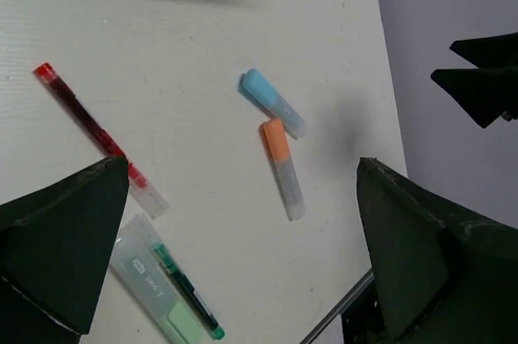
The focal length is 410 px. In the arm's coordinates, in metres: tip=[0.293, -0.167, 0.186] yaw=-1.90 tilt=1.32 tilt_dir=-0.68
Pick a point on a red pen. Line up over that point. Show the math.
Red pen: at (84, 119)
Going straight down, the gripper lands at: (22, 190)
Offset right in the picture ~ 0.032 m
Offset up in the picture ~ 0.051 m
Picture right, in the arm's axes = (cos(yaw), sin(yaw)) = (cos(-1.90), sin(-1.90)) = (-0.323, -0.946)
Picture up, in the arm's axes = (-sin(yaw), cos(yaw)) = (0.946, -0.323)
Move = offset right * picture right + offset up * picture up = 0.032 * (-0.323, -0.946) + 0.051 * (0.946, -0.323) = (0.038, -0.047) m
New position = tip + move = (0.293, -0.167) + (0.038, -0.047) = (0.331, -0.214) m
Length of the move = sqrt(0.038**2 + (-0.047)**2) = 0.060 m
Already lined up (within 0.02 m)? 0.060 >= 0.02, so no
